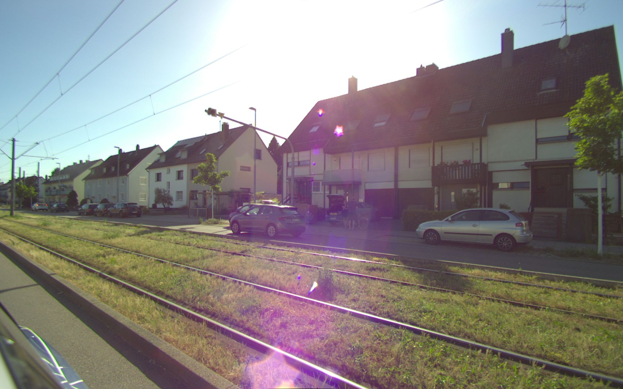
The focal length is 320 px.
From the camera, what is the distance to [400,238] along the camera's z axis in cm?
1507

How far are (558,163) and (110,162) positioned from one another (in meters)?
77.8

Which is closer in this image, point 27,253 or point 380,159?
point 27,253

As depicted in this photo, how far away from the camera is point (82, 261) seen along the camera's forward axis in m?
8.15

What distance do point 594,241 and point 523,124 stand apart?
341 inches

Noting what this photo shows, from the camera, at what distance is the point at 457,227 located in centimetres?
1187

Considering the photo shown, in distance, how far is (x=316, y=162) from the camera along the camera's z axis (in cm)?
2890

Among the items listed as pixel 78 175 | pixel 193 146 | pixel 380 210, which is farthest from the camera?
pixel 78 175

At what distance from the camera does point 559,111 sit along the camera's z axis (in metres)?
17.3

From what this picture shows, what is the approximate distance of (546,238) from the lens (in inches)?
517

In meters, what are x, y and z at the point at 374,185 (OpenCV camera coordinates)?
(5.21, -0.62, 24.97)

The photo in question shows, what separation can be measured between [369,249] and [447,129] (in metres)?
13.1

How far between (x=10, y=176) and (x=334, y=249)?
34.2 m

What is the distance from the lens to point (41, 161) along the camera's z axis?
3162 cm

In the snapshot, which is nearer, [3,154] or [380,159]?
[380,159]

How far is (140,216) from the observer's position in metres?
34.1

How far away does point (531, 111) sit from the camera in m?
18.3

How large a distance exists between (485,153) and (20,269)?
22.0 metres

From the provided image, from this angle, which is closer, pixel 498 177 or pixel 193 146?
pixel 498 177

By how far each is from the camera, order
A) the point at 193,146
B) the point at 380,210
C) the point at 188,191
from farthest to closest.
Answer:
the point at 193,146
the point at 188,191
the point at 380,210

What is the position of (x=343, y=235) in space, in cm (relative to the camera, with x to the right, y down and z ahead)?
(188, 208, 1661)

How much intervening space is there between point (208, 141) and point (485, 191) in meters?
37.8

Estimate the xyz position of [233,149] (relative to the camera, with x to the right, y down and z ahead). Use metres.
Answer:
(-9.11, -5.33, 40.30)
